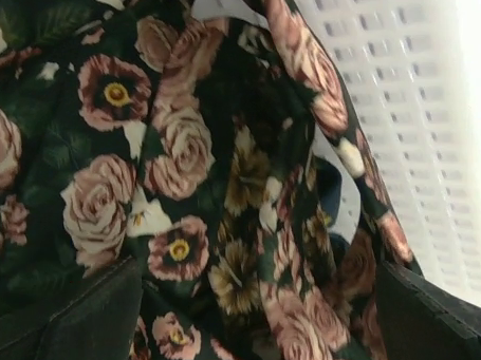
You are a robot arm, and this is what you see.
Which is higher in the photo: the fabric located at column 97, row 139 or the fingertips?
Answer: the fabric located at column 97, row 139
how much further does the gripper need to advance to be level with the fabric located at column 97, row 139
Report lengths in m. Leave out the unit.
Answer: 0.025
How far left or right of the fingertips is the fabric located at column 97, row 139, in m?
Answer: left 0.048
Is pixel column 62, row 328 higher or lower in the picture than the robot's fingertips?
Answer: lower
